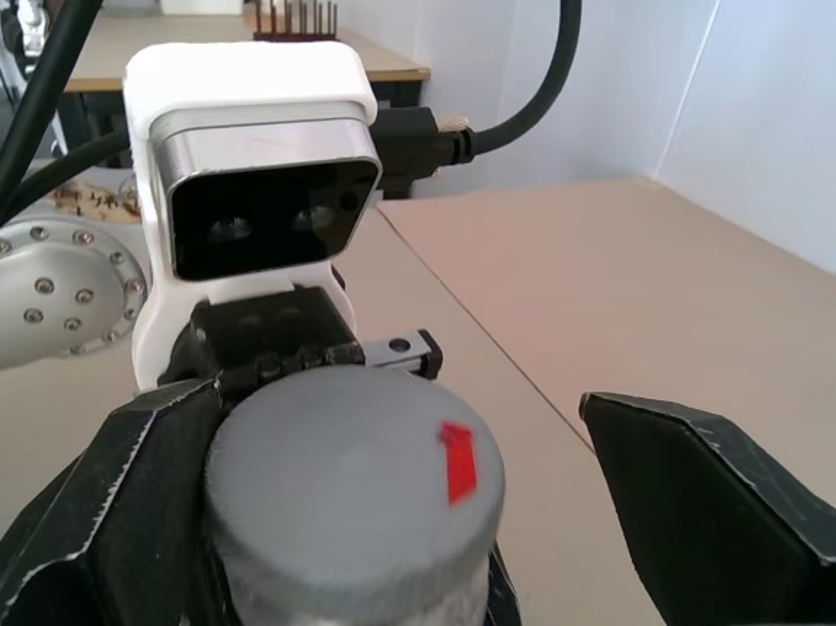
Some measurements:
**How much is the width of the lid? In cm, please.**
about 4.2 cm

